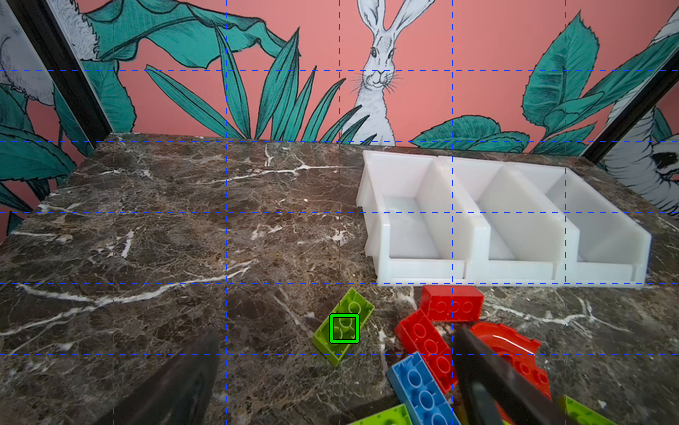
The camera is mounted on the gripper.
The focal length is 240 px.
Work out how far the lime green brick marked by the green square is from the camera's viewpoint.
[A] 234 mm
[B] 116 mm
[A]
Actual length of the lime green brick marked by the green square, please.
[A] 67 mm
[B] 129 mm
[A]
